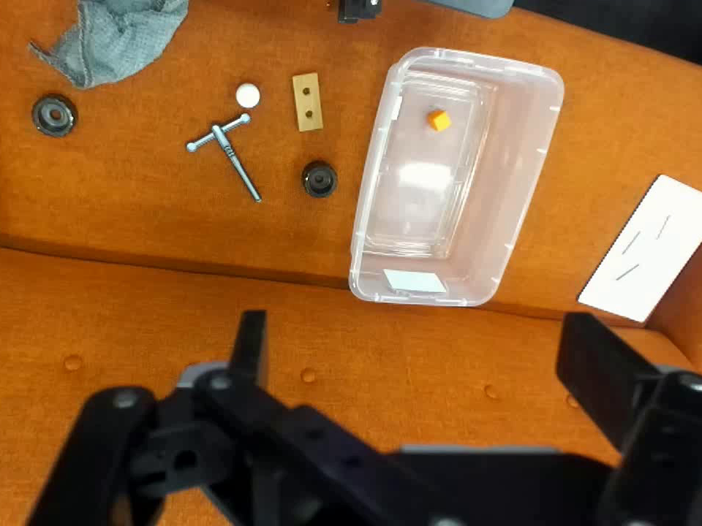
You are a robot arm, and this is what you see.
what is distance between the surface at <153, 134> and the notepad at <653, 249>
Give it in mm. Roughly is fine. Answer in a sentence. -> The notepad at <653, 249> lies at a distance from the surface at <153, 134> of about 802 mm.
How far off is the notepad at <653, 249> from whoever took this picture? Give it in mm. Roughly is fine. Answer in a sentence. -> The camera's distance to the notepad at <653, 249> comes out to 921 mm.
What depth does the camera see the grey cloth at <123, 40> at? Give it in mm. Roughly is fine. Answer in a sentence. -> The distance between the lens and the grey cloth at <123, 40> is 573 mm.
